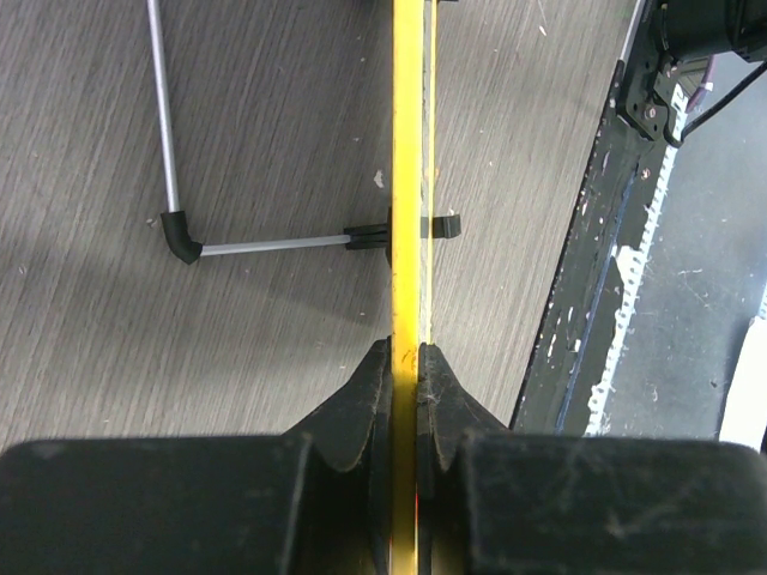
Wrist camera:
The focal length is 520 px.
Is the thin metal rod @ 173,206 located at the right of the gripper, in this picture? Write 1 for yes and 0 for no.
0
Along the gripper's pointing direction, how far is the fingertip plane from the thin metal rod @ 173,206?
about 105 millimetres
